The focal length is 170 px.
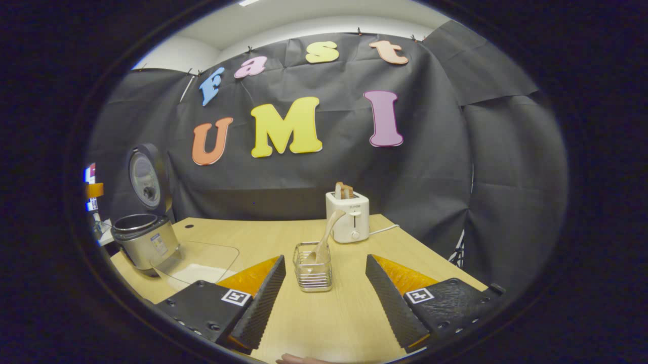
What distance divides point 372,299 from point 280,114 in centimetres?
84.4

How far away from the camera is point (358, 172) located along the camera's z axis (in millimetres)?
704

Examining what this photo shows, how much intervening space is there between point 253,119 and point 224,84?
1.416ft

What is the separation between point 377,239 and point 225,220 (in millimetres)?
763

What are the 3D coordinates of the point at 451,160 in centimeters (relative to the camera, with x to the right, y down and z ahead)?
(63.5, -20.3, 61.5)

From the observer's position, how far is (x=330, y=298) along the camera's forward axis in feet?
0.889

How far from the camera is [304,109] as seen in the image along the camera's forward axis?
0.665 m

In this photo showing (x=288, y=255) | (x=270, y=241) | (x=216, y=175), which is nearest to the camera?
(x=288, y=255)

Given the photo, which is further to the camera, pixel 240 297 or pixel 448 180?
pixel 448 180

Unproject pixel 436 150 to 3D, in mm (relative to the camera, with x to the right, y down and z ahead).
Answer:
(542, -249, 620)

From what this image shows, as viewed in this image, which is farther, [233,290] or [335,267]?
[335,267]

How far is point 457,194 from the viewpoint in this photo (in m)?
0.645

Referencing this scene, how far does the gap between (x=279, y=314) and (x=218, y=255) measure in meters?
0.333

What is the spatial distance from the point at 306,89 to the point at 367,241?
79.9 centimetres

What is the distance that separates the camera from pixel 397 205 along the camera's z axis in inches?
28.30

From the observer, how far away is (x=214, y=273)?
32.9 centimetres

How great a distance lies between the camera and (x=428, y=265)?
1.083 ft

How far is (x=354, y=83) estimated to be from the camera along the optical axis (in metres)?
0.606

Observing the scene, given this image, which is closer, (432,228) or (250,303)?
(250,303)

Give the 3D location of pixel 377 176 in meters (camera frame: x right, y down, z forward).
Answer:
(0.251, -0.103, 0.704)

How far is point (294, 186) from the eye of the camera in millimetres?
738

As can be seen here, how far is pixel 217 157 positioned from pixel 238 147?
5.75 inches

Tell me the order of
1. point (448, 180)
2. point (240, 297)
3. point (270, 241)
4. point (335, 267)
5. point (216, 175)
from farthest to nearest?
point (216, 175) > point (448, 180) > point (270, 241) > point (335, 267) > point (240, 297)
